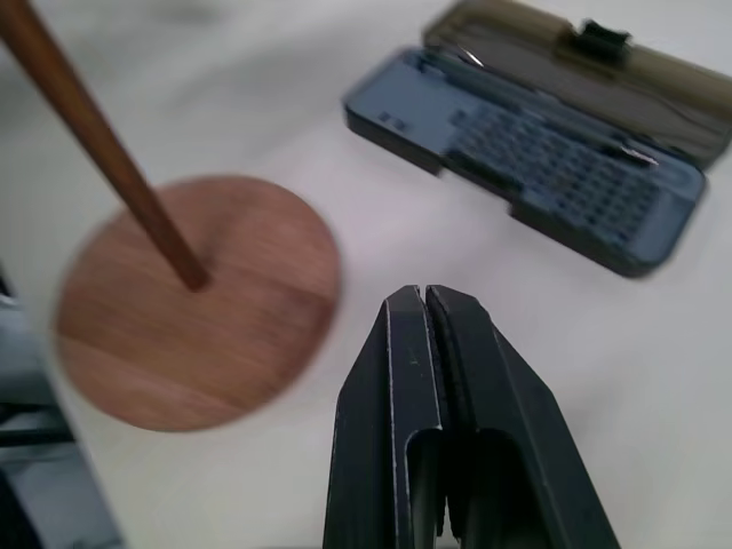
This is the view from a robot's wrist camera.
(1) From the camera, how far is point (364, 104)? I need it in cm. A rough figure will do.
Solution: About 28 cm.
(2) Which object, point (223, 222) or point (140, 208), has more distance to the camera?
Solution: Point (223, 222).
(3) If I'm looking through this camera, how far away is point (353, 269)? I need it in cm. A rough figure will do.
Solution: About 25 cm.
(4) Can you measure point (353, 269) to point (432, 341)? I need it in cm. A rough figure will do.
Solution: About 17 cm.
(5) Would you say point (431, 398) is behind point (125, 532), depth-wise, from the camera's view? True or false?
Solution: False.
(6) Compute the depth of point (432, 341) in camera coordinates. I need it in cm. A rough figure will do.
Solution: About 8 cm.
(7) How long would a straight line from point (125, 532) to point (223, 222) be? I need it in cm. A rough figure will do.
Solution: About 15 cm.
